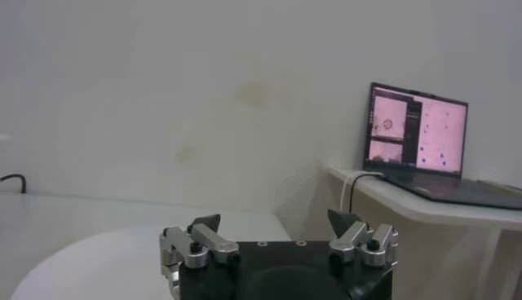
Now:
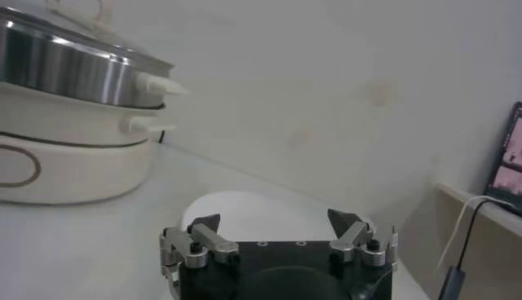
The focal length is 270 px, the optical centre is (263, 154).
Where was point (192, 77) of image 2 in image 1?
[44, 109]
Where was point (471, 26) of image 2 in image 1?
[319, 21]
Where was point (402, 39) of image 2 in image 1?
[263, 39]
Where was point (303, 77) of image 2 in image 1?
[174, 91]
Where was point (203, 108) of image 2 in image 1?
[67, 142]
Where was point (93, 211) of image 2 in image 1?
out of view
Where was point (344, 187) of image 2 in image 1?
[243, 192]
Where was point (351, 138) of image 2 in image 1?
[238, 143]
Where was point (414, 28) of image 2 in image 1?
[272, 27]
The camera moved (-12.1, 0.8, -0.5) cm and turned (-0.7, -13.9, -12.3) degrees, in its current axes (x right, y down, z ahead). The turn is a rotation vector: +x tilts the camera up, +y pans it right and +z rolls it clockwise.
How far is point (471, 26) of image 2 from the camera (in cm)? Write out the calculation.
Match in image 1: (319, 21)
Lens distortion: small
Corrected for the turn = (319, 21) rotated by (0.7, 13.9, 12.3) degrees = (424, 27)
Shift in x = 424 − 471 = -47 px
Pixels from centre = 424 − 263 = 161 px
Depth = (focal length × move right − pixels from centre × move ahead) ÷ shift = (270 × (-12.1) − 161 × (-0.5)) ÷ (-47) = (-3267 − (-80.5)) ÷ (-47) = -3186.5 ÷ (-47) = 67.8 cm
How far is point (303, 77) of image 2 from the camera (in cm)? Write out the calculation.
Match in image 1: (174, 91)
Lens distortion: small
Corrected for the turn = (174, 91) rotated by (0.7, 13.9, 12.3) degrees = (257, 80)
Shift in x = 257 − 303 = -46 px
Pixels from centre = 257 − 263 = -6 px
Depth = (focal length × move right − pixels from centre × move ahead) ÷ shift = (270 × (-12.1) − (-6) × (-0.5)) ÷ (-46) = (-3267 − 3) ÷ (-46) = -3270 ÷ (-46) = 71.1 cm
